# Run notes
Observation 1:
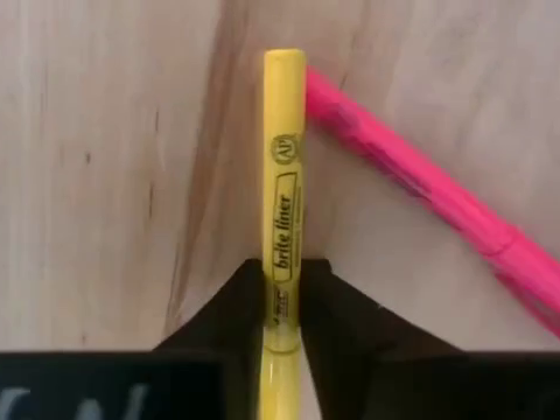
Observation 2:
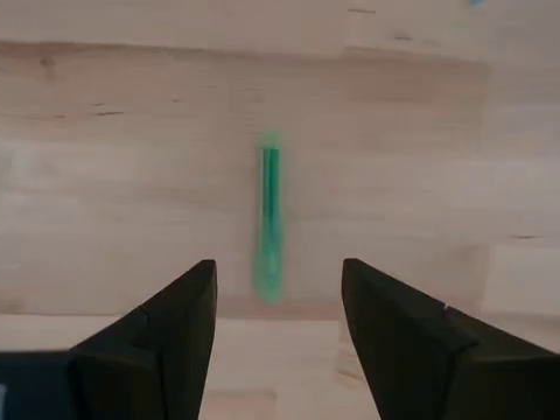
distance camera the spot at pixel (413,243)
From where the picture was taken, the spot at pixel (413,243) is about 21.3 centimeters away.
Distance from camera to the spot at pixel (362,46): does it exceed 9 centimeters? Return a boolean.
True
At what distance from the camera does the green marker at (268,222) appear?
The range from the camera to the green marker at (268,222) is 19.8 centimeters.
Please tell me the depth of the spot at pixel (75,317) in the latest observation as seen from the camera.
From where the picture was taken, the spot at pixel (75,317) in the latest observation is about 19.6 centimeters away.
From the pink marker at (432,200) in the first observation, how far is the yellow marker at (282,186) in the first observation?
The actual distance between the pink marker at (432,200) in the first observation and the yellow marker at (282,186) in the first observation is close to 4.1 centimeters.
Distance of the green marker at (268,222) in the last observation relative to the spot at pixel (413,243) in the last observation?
Going straight from the spot at pixel (413,243) in the last observation to the green marker at (268,222) in the last observation covers 8.1 centimeters.
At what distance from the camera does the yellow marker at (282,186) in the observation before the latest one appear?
The z-distance from the camera to the yellow marker at (282,186) in the observation before the latest one is 8.5 centimeters.
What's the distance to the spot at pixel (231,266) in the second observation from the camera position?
From the look of it, the spot at pixel (231,266) in the second observation is 20.1 centimeters from the camera.
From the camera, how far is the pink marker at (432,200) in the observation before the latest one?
Seen from the camera, the pink marker at (432,200) in the observation before the latest one lies at a depth of 10.0 centimeters.
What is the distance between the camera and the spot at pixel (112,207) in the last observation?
Relative to the camera, the spot at pixel (112,207) in the last observation sits at a depth of 18.6 centimeters.
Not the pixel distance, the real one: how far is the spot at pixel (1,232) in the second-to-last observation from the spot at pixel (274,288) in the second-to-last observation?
The distance separating the spot at pixel (1,232) in the second-to-last observation and the spot at pixel (274,288) in the second-to-last observation is roughly 7.5 centimeters.
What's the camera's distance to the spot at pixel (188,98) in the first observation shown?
The spot at pixel (188,98) in the first observation shown is at a depth of 9.3 centimeters.
